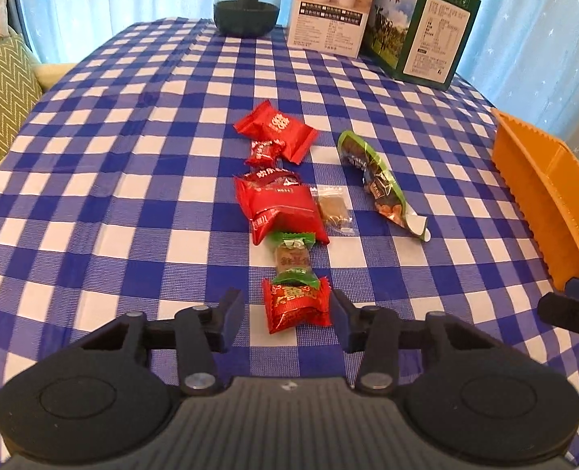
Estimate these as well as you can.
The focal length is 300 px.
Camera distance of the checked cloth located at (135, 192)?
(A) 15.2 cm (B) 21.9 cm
(B) 21.9 cm
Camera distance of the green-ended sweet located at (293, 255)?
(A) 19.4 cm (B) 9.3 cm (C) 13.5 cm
(A) 19.4 cm
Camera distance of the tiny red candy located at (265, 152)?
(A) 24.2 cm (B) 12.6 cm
(A) 24.2 cm
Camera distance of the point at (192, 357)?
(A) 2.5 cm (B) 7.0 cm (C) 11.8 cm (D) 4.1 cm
(B) 7.0 cm
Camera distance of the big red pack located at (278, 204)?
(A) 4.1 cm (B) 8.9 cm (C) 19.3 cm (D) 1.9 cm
(C) 19.3 cm
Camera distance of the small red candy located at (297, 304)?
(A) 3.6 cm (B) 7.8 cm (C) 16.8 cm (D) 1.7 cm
(C) 16.8 cm
